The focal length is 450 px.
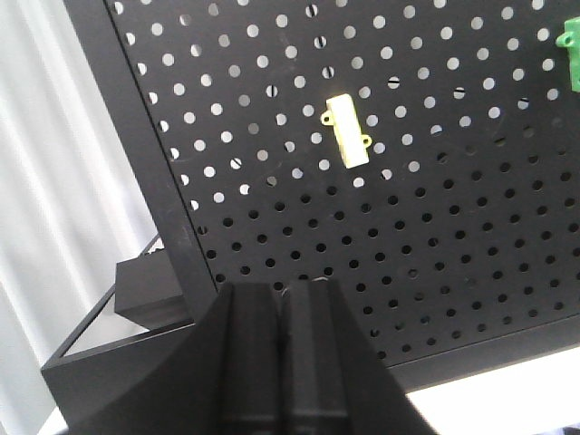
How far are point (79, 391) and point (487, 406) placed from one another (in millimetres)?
272

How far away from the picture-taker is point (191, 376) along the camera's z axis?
72mm

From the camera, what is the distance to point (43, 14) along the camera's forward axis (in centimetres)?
90.1

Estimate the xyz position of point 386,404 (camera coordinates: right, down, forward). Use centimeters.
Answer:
(1.6, 3.1, 6.8)

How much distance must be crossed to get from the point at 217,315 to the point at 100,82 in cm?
18.8

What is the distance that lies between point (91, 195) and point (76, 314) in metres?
0.290

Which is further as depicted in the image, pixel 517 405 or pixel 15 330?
pixel 15 330

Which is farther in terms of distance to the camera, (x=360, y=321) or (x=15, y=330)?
(x=15, y=330)

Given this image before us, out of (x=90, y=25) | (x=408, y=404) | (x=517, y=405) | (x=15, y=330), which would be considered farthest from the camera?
(x=15, y=330)

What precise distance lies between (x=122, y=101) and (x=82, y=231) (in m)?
0.864

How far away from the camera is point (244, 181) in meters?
0.252

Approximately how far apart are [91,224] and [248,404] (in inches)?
41.02

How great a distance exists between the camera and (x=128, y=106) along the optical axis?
9.50 inches

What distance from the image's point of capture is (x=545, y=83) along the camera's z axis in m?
0.239

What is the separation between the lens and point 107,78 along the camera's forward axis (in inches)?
9.37

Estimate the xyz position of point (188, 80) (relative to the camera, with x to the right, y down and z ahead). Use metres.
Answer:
(-0.049, -0.062, 0.238)

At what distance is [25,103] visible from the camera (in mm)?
954

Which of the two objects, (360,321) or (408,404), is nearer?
(408,404)

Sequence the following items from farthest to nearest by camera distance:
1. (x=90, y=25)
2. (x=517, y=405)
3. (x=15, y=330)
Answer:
(x=15, y=330)
(x=517, y=405)
(x=90, y=25)

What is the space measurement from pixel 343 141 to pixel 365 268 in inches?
3.20

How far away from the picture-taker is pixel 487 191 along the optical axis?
0.254 metres

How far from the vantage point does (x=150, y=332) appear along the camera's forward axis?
1.055ft

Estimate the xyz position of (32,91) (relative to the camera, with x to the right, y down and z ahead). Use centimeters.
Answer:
(-52.8, -22.6, 95.3)
